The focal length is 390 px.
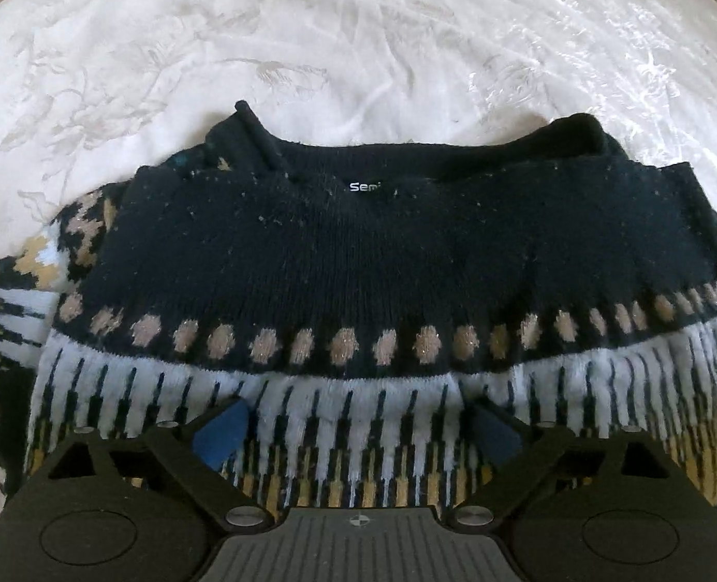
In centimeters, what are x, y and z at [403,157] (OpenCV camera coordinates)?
(1.9, -5.8, 16.0)

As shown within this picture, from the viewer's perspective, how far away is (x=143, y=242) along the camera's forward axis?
0.125 meters

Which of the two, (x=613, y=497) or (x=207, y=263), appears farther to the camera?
(x=207, y=263)

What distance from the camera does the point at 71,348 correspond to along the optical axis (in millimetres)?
109

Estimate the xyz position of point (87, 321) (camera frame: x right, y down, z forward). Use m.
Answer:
(-0.096, 0.009, 0.113)

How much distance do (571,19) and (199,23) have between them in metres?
0.296

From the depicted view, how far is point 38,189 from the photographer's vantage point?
15.8 centimetres

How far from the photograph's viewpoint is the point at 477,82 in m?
0.183

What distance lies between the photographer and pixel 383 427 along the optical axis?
0.380 ft

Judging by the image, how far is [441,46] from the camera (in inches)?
7.70

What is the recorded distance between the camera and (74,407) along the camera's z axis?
10.4cm

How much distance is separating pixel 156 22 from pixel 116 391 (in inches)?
11.06

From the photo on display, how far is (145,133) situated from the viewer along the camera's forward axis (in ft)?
0.553

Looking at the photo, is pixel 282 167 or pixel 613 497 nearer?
pixel 613 497

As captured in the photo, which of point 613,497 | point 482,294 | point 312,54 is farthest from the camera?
point 312,54

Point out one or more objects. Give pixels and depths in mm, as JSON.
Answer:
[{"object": "white bedspread", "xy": [363, 46], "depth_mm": 194}, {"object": "small knit sweater", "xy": [363, 258], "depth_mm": 133}]

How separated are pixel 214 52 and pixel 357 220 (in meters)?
0.162

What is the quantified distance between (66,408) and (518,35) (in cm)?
32.2
